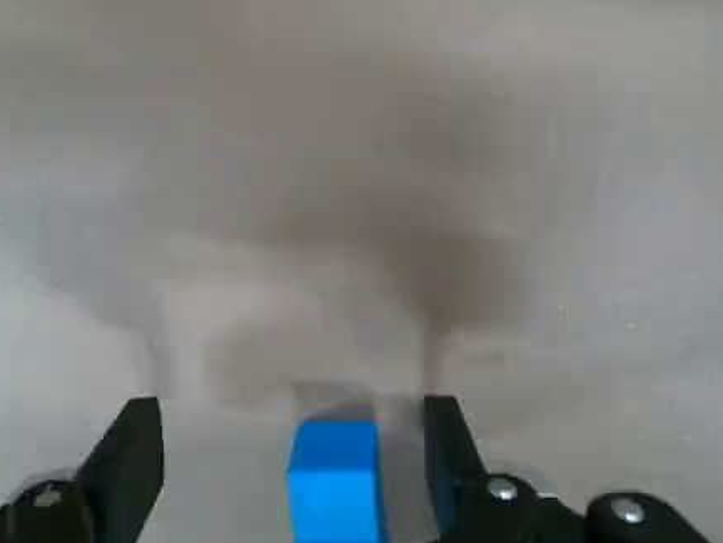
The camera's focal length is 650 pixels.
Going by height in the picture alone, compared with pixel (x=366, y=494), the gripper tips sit higher.
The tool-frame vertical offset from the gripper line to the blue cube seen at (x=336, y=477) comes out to 0.006 meters down.
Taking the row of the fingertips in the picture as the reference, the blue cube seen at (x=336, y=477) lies below it.
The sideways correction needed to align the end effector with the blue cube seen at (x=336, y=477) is 0.009 meters right.
